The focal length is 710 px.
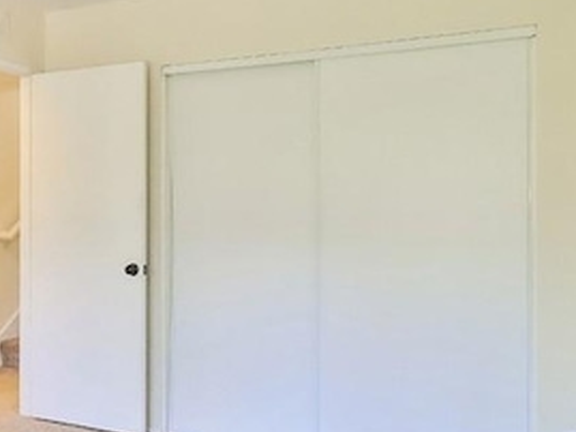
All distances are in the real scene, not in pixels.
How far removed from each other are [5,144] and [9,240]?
28.9 inches

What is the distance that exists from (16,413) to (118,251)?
120 cm

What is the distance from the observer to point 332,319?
3.39 m

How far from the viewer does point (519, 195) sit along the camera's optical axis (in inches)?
123

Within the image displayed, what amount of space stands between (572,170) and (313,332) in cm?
127

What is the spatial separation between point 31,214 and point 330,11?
1902 mm

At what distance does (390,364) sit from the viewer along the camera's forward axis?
3299 mm

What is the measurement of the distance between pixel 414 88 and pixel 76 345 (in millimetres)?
2146

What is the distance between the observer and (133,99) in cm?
364

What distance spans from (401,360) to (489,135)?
3.36ft

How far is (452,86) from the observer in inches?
127

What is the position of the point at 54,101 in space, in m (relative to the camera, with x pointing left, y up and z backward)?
(1.28, 0.64, -3.76)

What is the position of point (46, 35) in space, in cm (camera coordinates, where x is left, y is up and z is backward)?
(139, 105, -394)

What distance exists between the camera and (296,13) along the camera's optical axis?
346cm

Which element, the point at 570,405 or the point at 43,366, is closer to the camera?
the point at 570,405

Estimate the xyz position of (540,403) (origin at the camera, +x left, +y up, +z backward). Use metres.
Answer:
(-0.97, -0.75, -3.06)

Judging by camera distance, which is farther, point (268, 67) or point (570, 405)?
point (268, 67)

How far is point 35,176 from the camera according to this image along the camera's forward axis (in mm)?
3795

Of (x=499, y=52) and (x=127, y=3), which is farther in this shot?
(x=127, y=3)

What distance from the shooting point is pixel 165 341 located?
3720mm

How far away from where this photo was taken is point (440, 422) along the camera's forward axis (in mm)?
3225
